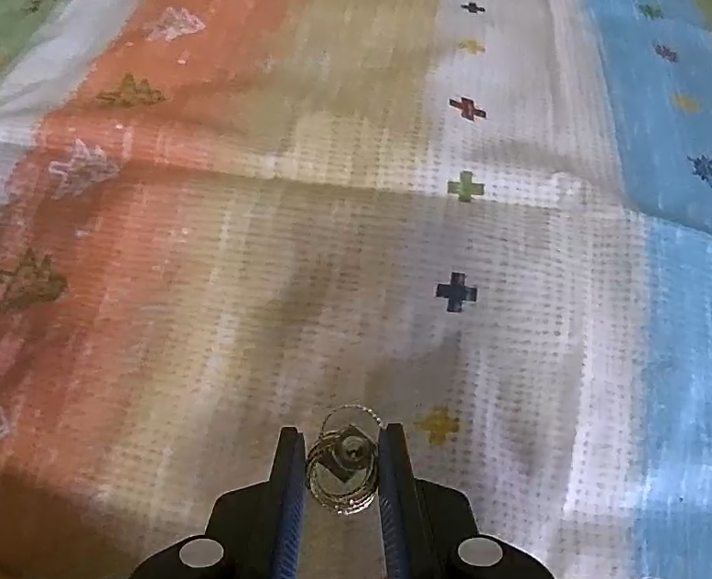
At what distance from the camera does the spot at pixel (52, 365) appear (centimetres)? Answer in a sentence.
The spot at pixel (52, 365) has a depth from the camera of 20.7 centimetres.
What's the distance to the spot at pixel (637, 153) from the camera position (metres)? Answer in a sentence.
The spot at pixel (637, 153) is at a depth of 0.268 metres.
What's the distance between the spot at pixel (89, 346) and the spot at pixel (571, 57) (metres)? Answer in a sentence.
Measured point to point, the spot at pixel (89, 346) and the spot at pixel (571, 57) are 0.310 metres apart.
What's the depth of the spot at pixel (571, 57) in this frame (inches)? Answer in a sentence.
Relative to the camera, the spot at pixel (571, 57) sits at a depth of 12.2 inches.
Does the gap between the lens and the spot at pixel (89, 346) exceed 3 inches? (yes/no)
yes
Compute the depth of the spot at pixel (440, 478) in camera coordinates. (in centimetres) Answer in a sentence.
The distance between the lens and the spot at pixel (440, 478) is 18.5 centimetres.
